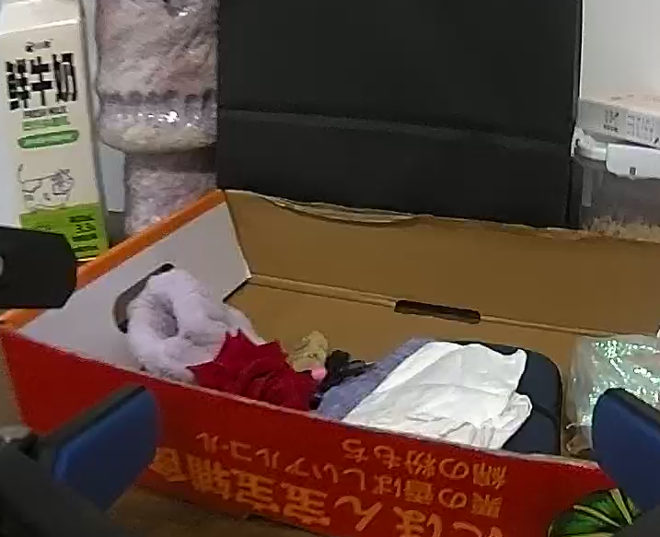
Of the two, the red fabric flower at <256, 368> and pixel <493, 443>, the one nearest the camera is pixel <493, 443>.
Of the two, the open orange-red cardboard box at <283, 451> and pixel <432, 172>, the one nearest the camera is the open orange-red cardboard box at <283, 451>.
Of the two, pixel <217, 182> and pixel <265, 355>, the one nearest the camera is pixel <265, 355>.
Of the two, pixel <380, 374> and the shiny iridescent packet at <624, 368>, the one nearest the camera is the shiny iridescent packet at <624, 368>.
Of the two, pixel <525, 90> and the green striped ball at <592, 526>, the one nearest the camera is the green striped ball at <592, 526>.
